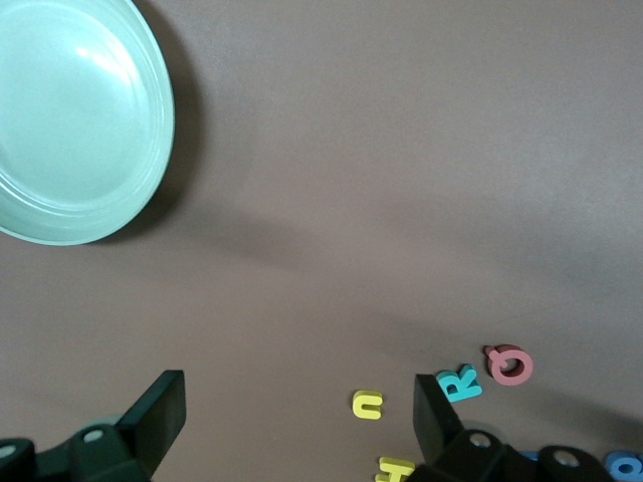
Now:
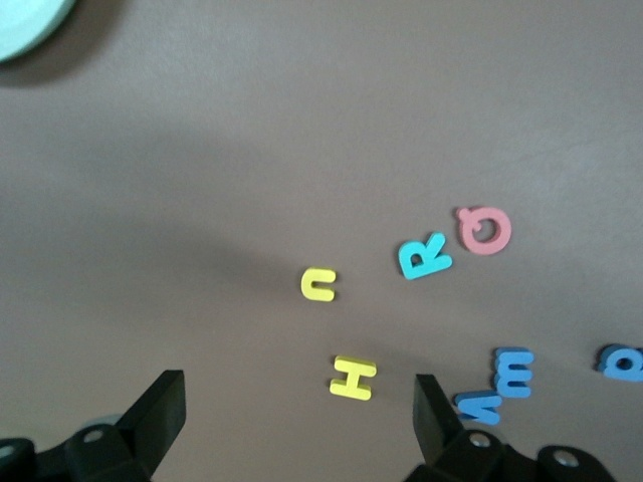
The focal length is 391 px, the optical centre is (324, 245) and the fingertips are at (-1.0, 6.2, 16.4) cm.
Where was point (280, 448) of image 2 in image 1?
out of view
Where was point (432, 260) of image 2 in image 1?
[465, 391]
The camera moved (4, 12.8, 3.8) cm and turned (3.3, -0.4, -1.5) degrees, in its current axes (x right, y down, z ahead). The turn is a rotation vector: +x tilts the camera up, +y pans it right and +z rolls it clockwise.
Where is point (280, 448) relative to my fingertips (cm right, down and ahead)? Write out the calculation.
Match in image 1: out of view, so can't triangulate
Depth ≈ 32.2 cm
Right of the camera ≈ -3.6 cm
Down from the camera ≈ 16.9 cm
From the fingertips = (right, down, depth) − fingertips = (-3.6, 16.9, 32.2) − (-1.0, 6.2, 16.4) = (-2.6, 10.7, 15.8) cm
Between the fingers? no
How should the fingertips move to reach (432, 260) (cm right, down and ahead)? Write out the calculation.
Match in image 1: (465, 391)
Lens distortion: small
Corrected for the turn = (465, 391) rotated by (-3.3, 0.4, 1.5) degrees = (467, 421)
Disparity in y = 421 − 260 = 161 px
Pixels from centre = 421 − 245 = 176 px
Depth = (focal length × move down − pixels from centre × move ahead) / disparity = (391 × 12.8 − 176 × 3.8) / 161 = (5004.8 − 668.8) / 161 = 4336 / 161 = 26.9 cm
Right of the camera = (x − centre x) × depth / focal length = (432 − 324) × 26.9 / 391 = 7.4 cm
Down from the camera = (y − centre y) × depth / focal length = (260 − 245) × 26.9 / 391 = 1.0 cm
From the fingertips = (right, down, depth) − fingertips = (7.4, 1.0, 26.9) − (-1.0, 6.2, 16.4) = (8.4, -5.2, 10.5) cm
Between the fingers? no
